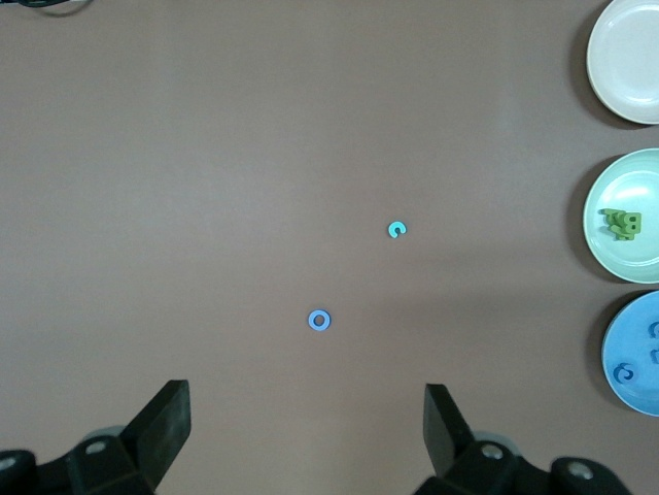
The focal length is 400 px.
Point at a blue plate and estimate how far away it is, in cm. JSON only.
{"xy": [630, 350], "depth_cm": 61.3}
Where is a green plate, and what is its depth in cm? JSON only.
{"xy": [625, 188], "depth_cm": 60.1}
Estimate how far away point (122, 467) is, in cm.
10.4
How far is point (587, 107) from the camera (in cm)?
59.8
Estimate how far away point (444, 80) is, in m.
0.598
